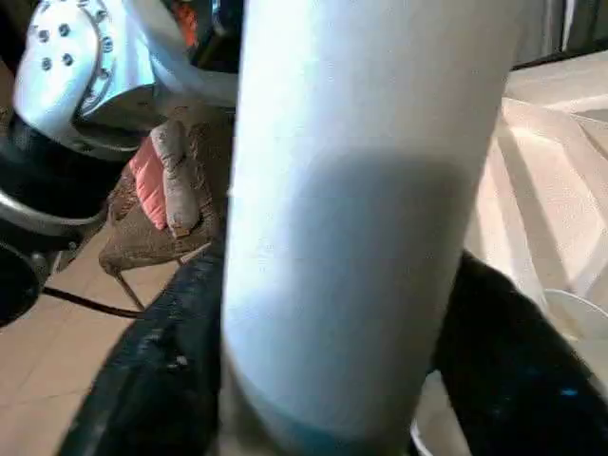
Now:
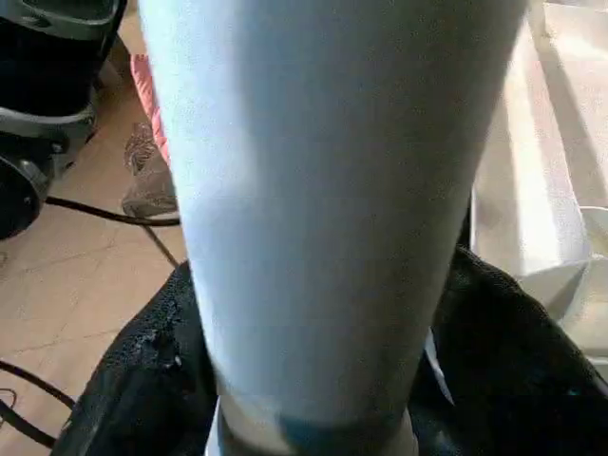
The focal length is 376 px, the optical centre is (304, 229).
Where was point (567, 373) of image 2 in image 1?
on the gripper
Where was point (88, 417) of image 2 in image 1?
on the gripper
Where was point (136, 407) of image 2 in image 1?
on the gripper
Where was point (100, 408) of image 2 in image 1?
on the gripper
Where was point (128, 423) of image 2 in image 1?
on the gripper
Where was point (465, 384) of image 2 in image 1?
on the gripper
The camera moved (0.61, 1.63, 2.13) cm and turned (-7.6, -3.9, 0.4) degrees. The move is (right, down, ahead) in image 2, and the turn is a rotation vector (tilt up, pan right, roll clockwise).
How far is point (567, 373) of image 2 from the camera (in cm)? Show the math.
Same point in image 1: it moves with the camera, so can't triangulate
Depth by eye ≈ 5.9 cm
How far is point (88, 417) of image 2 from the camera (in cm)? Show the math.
Same point in image 1: it moves with the camera, so can't triangulate
Depth by eye ≈ 5.5 cm
